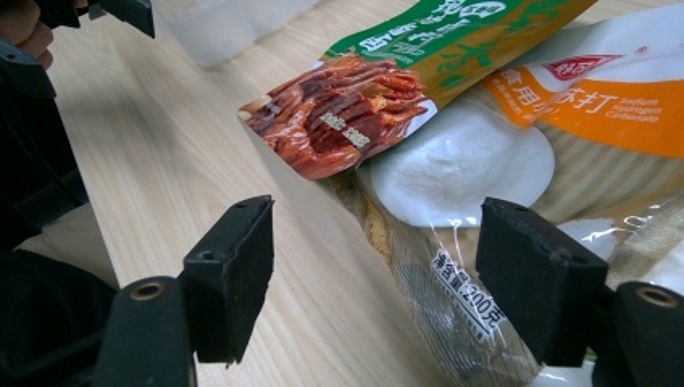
1. From the camera's point of view, is the spice packet seen at (363, 104) or the soda packet seen at (484, 162) farther away?
A) the soda packet B) the spice packet
B
2. What distance separates pixel (497, 174) from the camera?
A) 23 centimetres B) 37 centimetres C) 15 centimetres D) 9 centimetres
C
3. What's the camera's distance to pixel (650, 118)?
A) 4 centimetres B) 6 centimetres C) 9 centimetres D) 14 centimetres
D
4. Depth reading at pixel (496, 216)?
A) 4 centimetres B) 9 centimetres
B
5. distance pixel (496, 216) and the soda packet seen at (484, 162)
A) 8 centimetres B) 14 centimetres C) 25 centimetres
A
6. what is distance of pixel (278, 37) to the camera
A) 59 centimetres B) 34 centimetres
B
